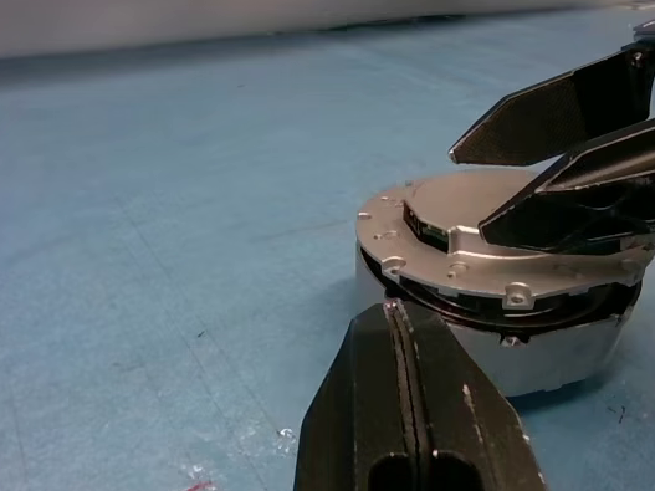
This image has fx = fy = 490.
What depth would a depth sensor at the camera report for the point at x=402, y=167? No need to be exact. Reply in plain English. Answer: The point at x=402, y=167 lies at roughly 297 mm from the camera.
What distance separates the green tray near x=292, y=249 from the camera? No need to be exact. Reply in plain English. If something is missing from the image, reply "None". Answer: None
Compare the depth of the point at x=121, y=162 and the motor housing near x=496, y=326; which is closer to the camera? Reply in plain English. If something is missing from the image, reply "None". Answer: Between the point at x=121, y=162 and the motor housing near x=496, y=326, the one closer to the camera is the motor housing near x=496, y=326.
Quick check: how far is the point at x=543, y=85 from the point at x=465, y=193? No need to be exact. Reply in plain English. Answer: Going straight from the point at x=543, y=85 to the point at x=465, y=193 covers 51 mm.
